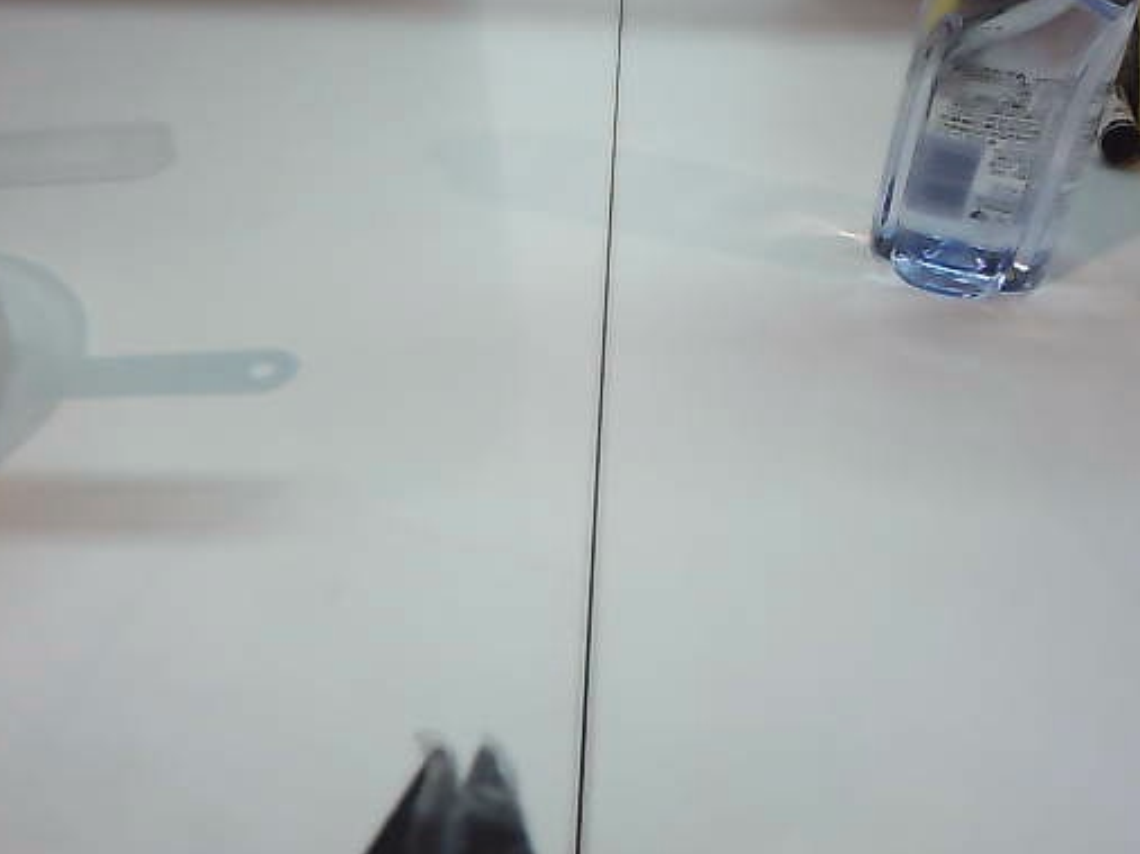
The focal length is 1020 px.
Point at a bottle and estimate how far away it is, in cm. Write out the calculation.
Location: (1010, 57)
Opposite edges: (929, 24), (1113, 77)
Span in the image = sqrt((1113 - 929)^2 + (77 - 24)^2) = 191 px
Real span ≈ 5.7 cm
Distance from the camera = focal length * real span / span in the image = 1020 * 5.7 / 191 = 30.4 cm
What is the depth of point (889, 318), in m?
0.358
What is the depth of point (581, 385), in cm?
32.5
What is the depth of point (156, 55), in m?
0.523
